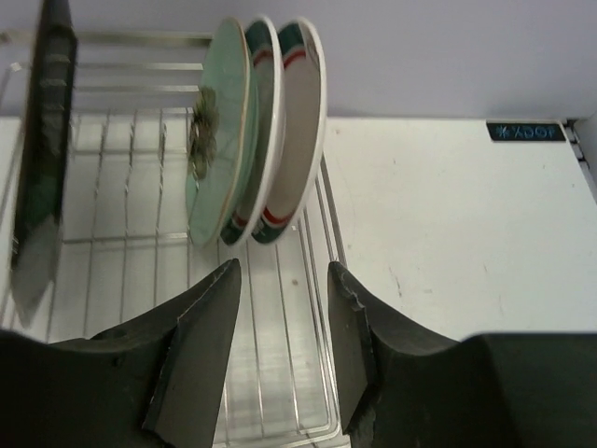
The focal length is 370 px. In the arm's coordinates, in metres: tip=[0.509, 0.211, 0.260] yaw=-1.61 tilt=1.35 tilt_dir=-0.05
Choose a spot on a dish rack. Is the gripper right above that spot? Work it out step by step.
Dish rack: pixel (129, 257)
Where the gripper would land: (281, 353)
Gap right in the image ≈ -0.163 m
Gap up in the image ≈ 0.093 m
Image right, in the arm's axes = (cos(yaw), sin(yaw)) = (cos(-1.61), sin(-1.61)) = (-0.039, -0.999)
Image up, in the arm's axes = (-sin(yaw), cos(yaw)) = (0.999, -0.039)
Move = gap right * image right + gap up * image up = -0.163 * (-0.039, -0.999) + 0.093 * (0.999, -0.039) = (0.099, 0.159) m
Target = tip + move = (0.509, 0.211) + (0.099, 0.159) = (0.608, 0.370) m
Distance to move = sqrt(0.099^2 + 0.159^2) = 0.187 m
Lined up (within 0.02 m)? 0.187 >= 0.02, so no
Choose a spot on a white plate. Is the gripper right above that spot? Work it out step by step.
White plate: pixel (301, 49)
Where the gripper would land: (281, 353)
Gap right in the image ≈ 0.010 m
Gap up in the image ≈ 0.183 m
Image right, in the arm's axes = (cos(yaw), sin(yaw)) = (cos(-1.61), sin(-1.61)) = (-0.039, -0.999)
Image up, in the arm's axes = (-sin(yaw), cos(yaw)) = (0.999, -0.039)
Move = gap right * image right + gap up * image up = 0.010 * (-0.039, -0.999) + 0.183 * (0.999, -0.039) = (0.182, -0.017) m
Target = tip + move = (0.509, 0.211) + (0.182, -0.017) = (0.691, 0.194) m
Distance to move = sqrt(0.182^2 + (-0.017)^2) = 0.183 m
Lined up (within 0.02 m)? 0.183 >= 0.02, so no
